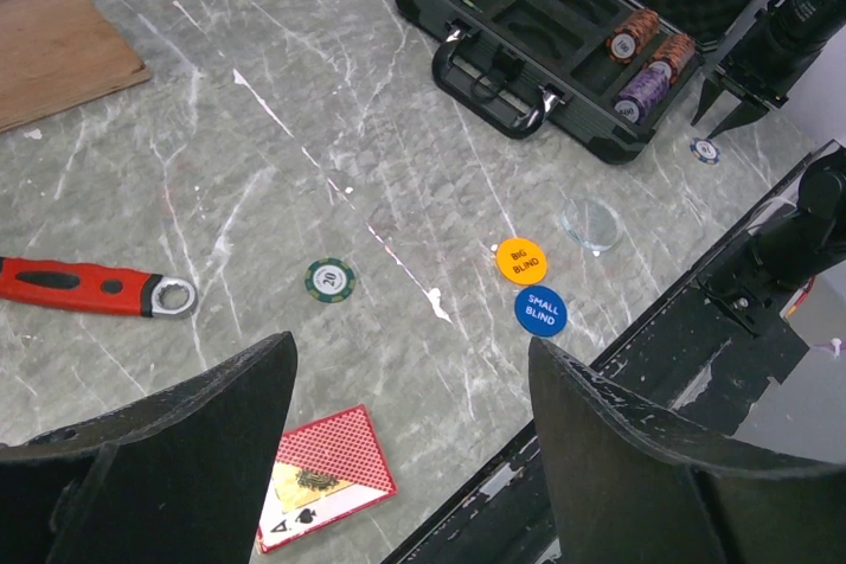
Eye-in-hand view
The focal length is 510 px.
nearer to lens (the red card deck / the orange disc at <520, 260>): the red card deck
estimated depth of the blue disc at <540, 311>: 18 inches
the green chip depth (from camera): 16 inches
